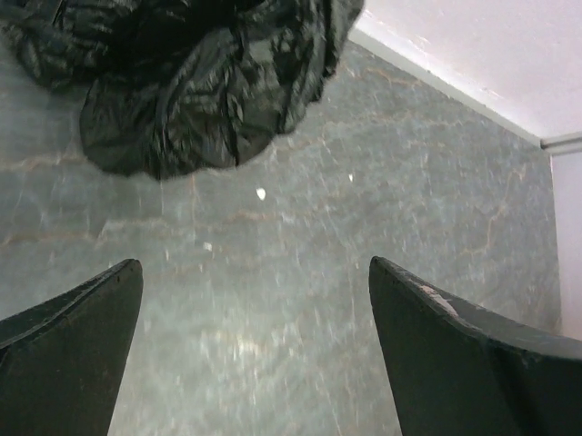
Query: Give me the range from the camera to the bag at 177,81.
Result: 15.0 centimetres.
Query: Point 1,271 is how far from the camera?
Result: 16.4 centimetres.
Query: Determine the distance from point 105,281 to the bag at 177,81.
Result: 8.2 centimetres.
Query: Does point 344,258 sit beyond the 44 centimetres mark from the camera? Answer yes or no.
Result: No.
